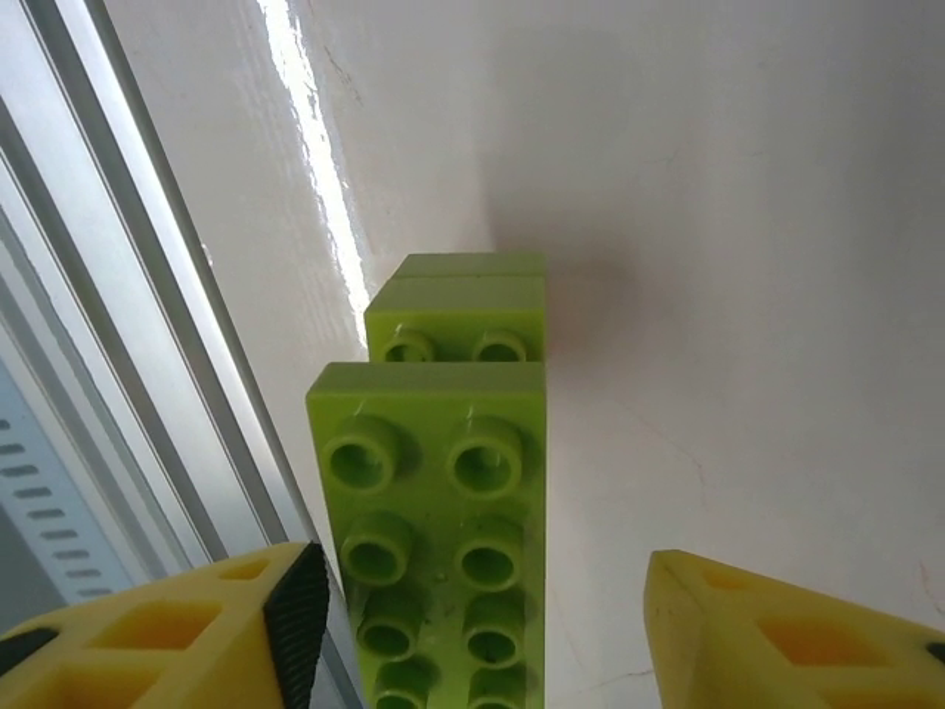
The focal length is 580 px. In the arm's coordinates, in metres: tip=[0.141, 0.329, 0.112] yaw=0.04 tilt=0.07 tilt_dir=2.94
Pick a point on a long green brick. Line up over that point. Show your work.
Long green brick: pixel (520, 262)
Where the gripper would land: (478, 562)
Error right in the picture ~ 0.005 m
Error up in the picture ~ 0.038 m
Picture right, in the arm's axes = (cos(yaw), sin(yaw)) = (cos(0.04), sin(0.04)) = (0.999, 0.040)
Picture up, in the arm's axes = (-sin(yaw), cos(yaw)) = (-0.040, 0.999)
Move = error right * picture right + error up * picture up = 0.005 * (0.999, 0.040) + 0.038 * (-0.040, 0.999) = (0.003, 0.038) m
New position = tip + move = (0.141, 0.329) + (0.003, 0.038) = (0.144, 0.367) m
Length of the move = sqrt(0.003**2 + 0.038**2) = 0.038 m
Lined up before moving (within 0.02 m)? 0.038 >= 0.02, so no
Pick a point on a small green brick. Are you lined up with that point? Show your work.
Small green brick: pixel (431, 449)
Where the gripper would land: (478, 562)
Error right in the picture ~ -0.006 m
Error up in the picture ~ 0.026 m
Picture right, in the arm's axes = (cos(yaw), sin(yaw)) = (cos(0.04), sin(0.04)) = (0.999, 0.040)
Picture up, in the arm's axes = (-sin(yaw), cos(yaw)) = (-0.040, 0.999)
Move = error right * picture right + error up * picture up = -0.006 * (0.999, 0.040) + 0.026 * (-0.040, 0.999) = (-0.007, 0.026) m
New position = tip + move = (0.141, 0.329) + (-0.007, 0.026) = (0.134, 0.355) m
Length of the move = sqrt((-0.007)**2 + 0.026**2) = 0.027 m
Lined up (within 0.02 m)? 0.027 >= 0.02, so no
